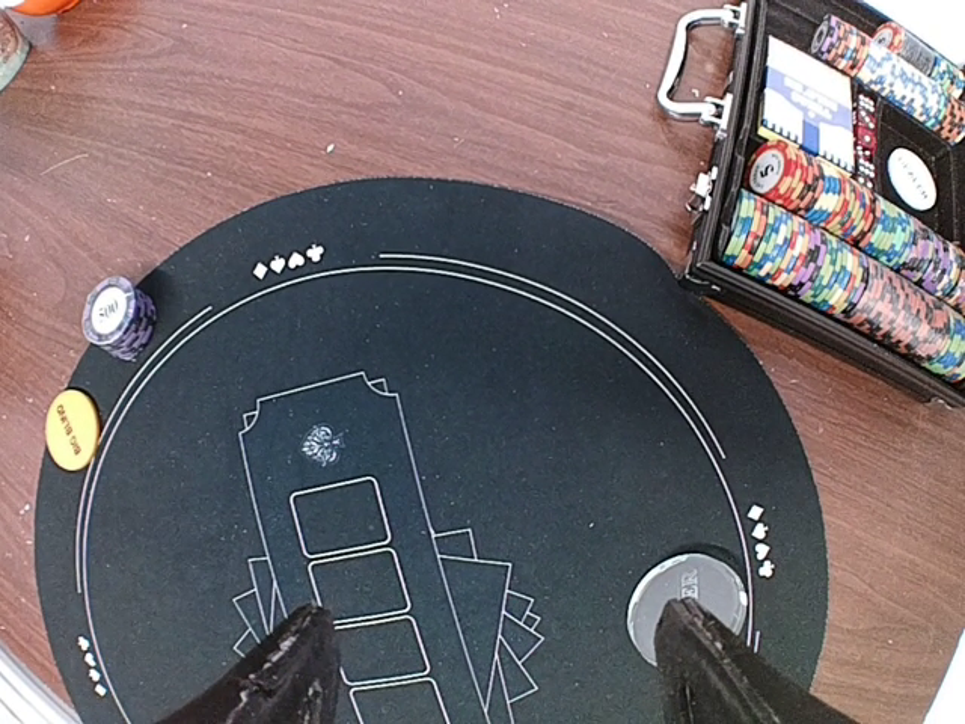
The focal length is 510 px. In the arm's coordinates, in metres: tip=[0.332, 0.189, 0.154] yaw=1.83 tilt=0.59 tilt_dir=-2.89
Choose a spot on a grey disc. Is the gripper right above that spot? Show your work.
Grey disc: at (698, 576)
Where the gripper would land: (494, 529)
Error right in the image ≈ 0.100 m
Error up in the image ≈ -0.030 m
Image right, in the arm's axes = (cos(yaw), sin(yaw)) = (cos(1.83), sin(1.83)) = (-0.256, 0.967)
Image up, in the arm's axes = (-sin(yaw), cos(yaw)) = (-0.967, -0.256)
Move = error right * image right + error up * image up = 0.100 * (-0.256, 0.967) + (-0.030) * (-0.967, -0.256) = (0.003, 0.104) m
Goal = tip + move = (0.332, 0.189) + (0.003, 0.104) = (0.335, 0.293) m
Distance to move = sqrt(0.003^2 + 0.104^2) = 0.104 m
Lined up (within 0.02 m)? 0.104 >= 0.02, so no
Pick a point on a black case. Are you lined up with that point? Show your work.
Black case: at (792, 21)
Where the gripper would land: (494, 529)
Error right in the image ≈ 0.222 m
Error up in the image ≈ 0.323 m
Image right, in the arm's axes = (cos(yaw), sin(yaw)) = (cos(1.83), sin(1.83)) = (-0.256, 0.967)
Image up, in the arm's axes = (-sin(yaw), cos(yaw)) = (-0.967, -0.256)
Move = error right * image right + error up * image up = 0.222 * (-0.256, 0.967) + 0.323 * (-0.967, -0.256) = (-0.369, 0.132) m
Goal = tip + move = (0.332, 0.189) + (-0.369, 0.132) = (-0.037, 0.321) m
Distance to move = sqrt((-0.369)^2 + 0.132^2) = 0.392 m
Lined up (within 0.02 m)? 0.392 >= 0.02, so no
